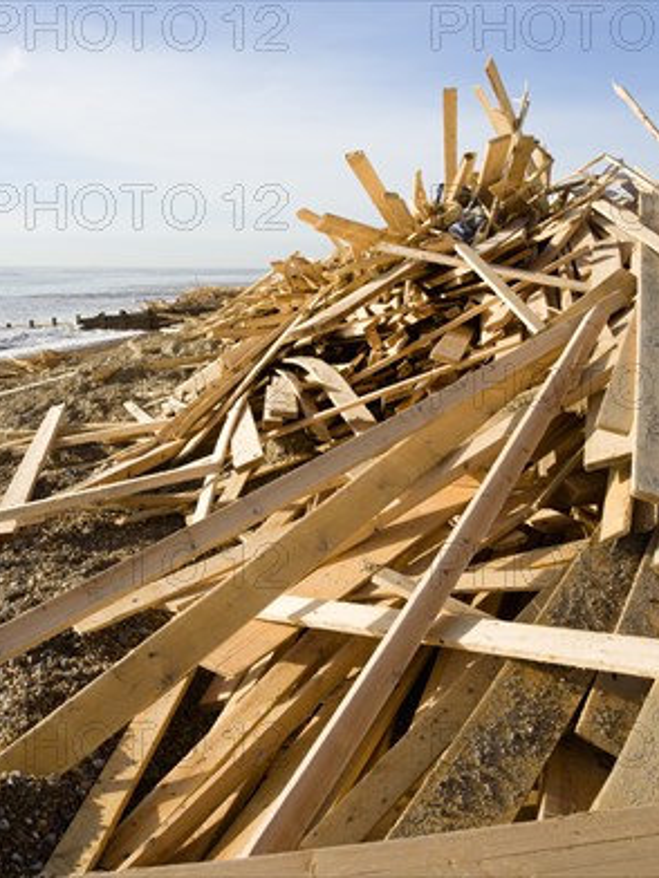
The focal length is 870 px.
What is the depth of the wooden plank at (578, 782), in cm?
251.8
